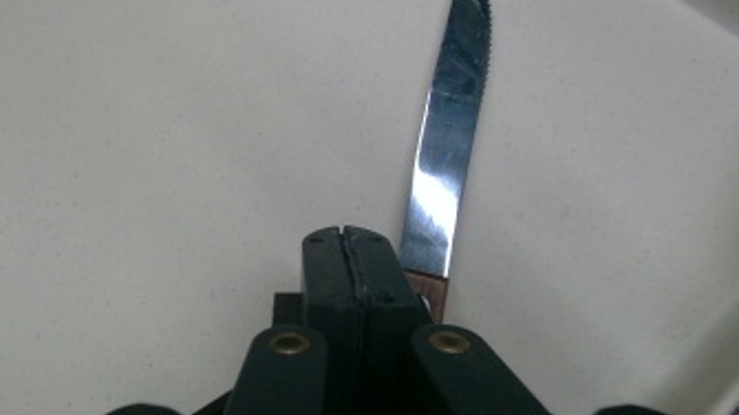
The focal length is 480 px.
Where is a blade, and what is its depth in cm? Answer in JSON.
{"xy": [440, 160], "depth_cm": 13.5}
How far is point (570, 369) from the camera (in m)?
0.114
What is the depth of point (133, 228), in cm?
13.6
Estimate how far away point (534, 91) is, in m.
0.139
